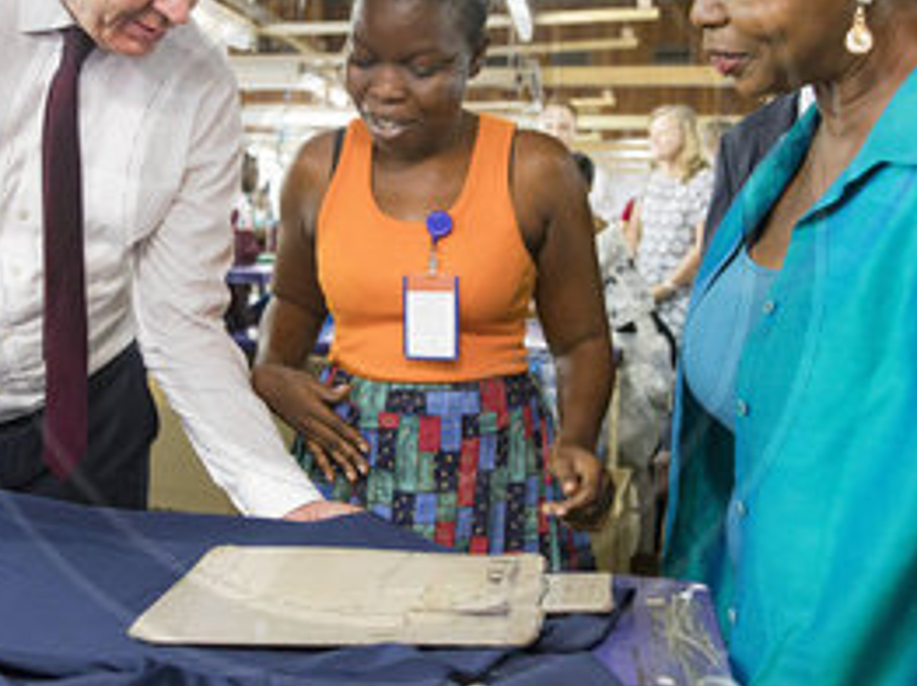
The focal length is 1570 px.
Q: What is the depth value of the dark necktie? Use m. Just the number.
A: 1.80
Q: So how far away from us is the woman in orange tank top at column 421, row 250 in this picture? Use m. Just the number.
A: 2.02
